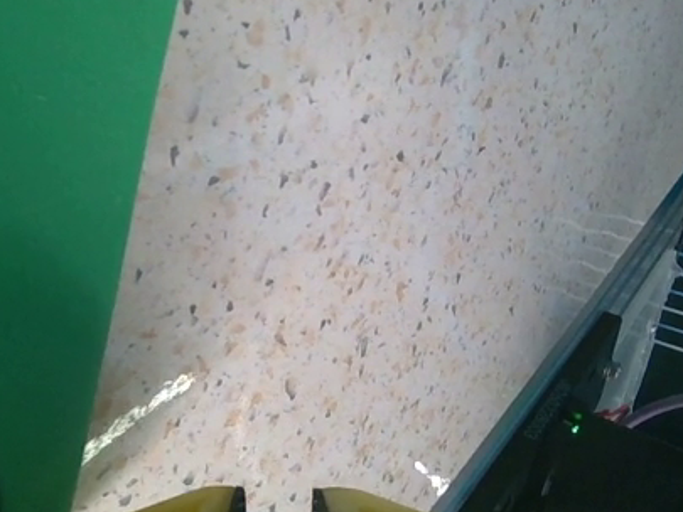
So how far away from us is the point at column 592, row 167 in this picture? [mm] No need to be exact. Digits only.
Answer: 269
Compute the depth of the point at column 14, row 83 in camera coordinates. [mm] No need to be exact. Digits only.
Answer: 64
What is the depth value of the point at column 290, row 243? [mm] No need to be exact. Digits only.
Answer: 115
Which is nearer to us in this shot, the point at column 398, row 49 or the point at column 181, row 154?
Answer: point at column 181, row 154
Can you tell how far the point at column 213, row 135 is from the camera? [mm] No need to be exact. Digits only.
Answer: 92
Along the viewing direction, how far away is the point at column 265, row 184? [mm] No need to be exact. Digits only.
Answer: 104
